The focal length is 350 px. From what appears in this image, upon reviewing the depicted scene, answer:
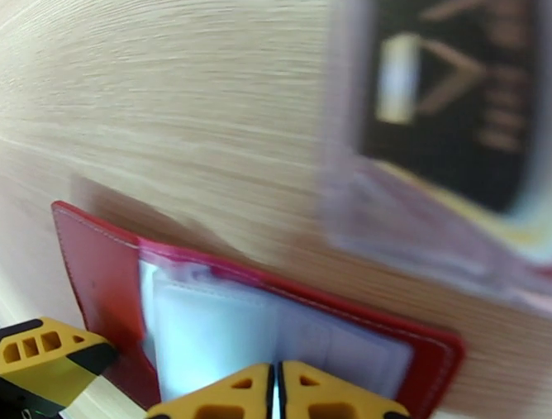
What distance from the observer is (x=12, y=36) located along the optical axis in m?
0.160

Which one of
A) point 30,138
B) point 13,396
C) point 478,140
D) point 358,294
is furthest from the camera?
point 30,138

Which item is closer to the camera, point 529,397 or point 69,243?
point 529,397

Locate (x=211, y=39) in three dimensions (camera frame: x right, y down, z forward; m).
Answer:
(-0.018, -0.047, 0.087)

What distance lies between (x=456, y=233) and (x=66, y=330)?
16.1cm

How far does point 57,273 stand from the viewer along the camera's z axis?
0.167m

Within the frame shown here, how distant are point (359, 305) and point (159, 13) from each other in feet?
0.346

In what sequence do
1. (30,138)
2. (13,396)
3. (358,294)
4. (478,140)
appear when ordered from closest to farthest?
(478,140) < (358,294) < (13,396) < (30,138)

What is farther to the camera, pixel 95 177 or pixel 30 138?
pixel 30 138

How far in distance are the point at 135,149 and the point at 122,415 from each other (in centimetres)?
17.3

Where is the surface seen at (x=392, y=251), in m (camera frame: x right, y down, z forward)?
(0.027, 0.010, 0.077)

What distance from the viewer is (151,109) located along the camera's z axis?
0.338 feet

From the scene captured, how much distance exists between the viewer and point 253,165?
89 mm

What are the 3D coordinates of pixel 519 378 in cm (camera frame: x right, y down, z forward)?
(6.5, 4.5, 6.5)

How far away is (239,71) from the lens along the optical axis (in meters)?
0.085

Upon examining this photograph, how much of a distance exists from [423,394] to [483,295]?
0.108 ft

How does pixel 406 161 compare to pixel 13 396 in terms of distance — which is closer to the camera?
pixel 406 161

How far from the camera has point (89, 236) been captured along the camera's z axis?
128 millimetres

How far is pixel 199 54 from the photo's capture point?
9.0 centimetres

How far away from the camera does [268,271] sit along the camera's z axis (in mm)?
94

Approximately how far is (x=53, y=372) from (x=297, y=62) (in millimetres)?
163

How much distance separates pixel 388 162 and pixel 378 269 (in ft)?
0.082

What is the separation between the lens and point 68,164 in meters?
0.136
